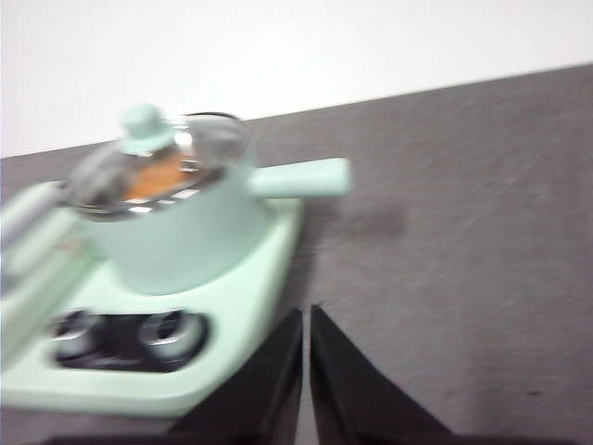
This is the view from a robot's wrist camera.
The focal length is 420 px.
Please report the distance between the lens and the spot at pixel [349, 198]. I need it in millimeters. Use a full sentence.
Relative to the camera, the spot at pixel [349, 198] sits at a depth of 495 mm.

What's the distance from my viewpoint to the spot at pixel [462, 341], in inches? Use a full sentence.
The spot at pixel [462, 341] has a depth from the camera of 12.4 in.

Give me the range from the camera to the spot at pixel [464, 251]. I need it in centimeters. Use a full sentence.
The spot at pixel [464, 251] has a depth from the camera of 38.6 cm.

